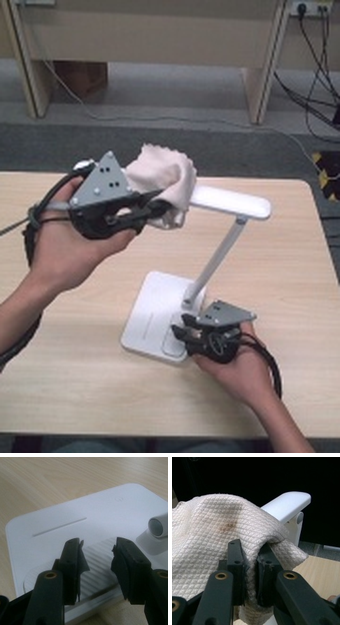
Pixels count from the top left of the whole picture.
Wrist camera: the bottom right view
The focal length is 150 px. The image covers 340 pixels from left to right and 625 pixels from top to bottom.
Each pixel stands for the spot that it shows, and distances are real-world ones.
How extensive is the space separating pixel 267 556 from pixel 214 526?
0.062m

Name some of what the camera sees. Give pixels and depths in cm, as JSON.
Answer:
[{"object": "cloth", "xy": [191, 544], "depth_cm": 10.7}]

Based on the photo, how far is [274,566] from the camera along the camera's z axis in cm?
7.9

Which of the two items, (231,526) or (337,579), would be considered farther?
(337,579)

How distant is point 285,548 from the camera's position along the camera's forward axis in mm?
113

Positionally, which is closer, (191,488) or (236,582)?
(236,582)

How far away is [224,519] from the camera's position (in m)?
0.132

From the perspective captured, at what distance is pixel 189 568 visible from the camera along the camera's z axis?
0.334 ft

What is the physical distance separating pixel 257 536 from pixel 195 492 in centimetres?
151.2

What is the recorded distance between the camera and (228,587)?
0.201ft

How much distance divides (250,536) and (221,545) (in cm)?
3.1

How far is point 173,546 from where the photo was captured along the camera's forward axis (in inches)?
4.54

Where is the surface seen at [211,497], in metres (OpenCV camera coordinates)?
(-0.039, -0.038, 0.131)

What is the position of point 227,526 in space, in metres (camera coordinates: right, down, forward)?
(-0.025, -0.013, 0.130)

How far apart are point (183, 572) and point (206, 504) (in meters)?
0.063

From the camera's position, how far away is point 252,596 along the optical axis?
0.086 m

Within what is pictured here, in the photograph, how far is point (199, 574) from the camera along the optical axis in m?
0.105

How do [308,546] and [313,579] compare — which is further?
[308,546]
